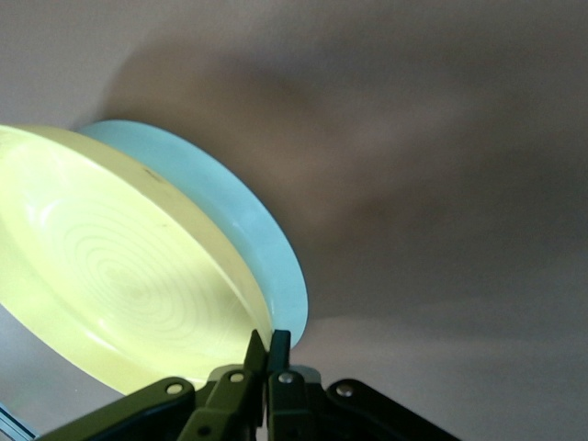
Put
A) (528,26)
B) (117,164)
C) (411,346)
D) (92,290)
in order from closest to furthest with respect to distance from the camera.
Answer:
(528,26)
(117,164)
(411,346)
(92,290)

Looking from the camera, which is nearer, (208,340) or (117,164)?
(117,164)

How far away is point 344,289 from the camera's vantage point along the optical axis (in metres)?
0.18

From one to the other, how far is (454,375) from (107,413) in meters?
0.16

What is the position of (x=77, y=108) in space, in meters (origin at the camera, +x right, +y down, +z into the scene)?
(-0.118, -0.061, 0.191)

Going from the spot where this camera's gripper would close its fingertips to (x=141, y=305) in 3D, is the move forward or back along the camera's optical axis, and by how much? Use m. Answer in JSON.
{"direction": "forward", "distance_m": 0.029}

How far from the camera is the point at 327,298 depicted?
0.19 m

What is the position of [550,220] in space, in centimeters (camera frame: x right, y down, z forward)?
(8.7, -0.1, 12.0)

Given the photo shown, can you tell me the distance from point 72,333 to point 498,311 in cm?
23.0

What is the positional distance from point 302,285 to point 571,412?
0.14m

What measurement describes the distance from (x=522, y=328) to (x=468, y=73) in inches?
4.22

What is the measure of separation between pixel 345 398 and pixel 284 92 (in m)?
0.11

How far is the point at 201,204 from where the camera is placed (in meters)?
0.15

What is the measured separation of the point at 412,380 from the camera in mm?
195

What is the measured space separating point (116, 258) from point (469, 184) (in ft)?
0.53

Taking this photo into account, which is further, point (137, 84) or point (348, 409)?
point (137, 84)

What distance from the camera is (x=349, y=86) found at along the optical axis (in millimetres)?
125

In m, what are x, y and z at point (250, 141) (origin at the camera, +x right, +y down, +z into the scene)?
(-0.020, -0.035, 0.156)

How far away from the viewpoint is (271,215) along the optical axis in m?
0.17

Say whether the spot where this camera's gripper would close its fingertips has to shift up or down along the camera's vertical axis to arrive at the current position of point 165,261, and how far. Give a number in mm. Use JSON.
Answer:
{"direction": "up", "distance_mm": 42}

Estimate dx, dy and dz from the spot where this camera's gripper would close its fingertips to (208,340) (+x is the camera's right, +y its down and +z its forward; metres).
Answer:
(-0.036, 0.003, 0.025)

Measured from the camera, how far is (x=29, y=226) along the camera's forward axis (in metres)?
0.18

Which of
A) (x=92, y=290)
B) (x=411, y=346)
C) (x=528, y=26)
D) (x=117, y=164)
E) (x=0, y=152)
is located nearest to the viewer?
(x=528, y=26)

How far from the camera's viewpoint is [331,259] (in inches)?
6.79

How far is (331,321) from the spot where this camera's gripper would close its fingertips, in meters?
0.04

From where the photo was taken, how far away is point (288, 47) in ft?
0.41

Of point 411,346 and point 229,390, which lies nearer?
point 229,390
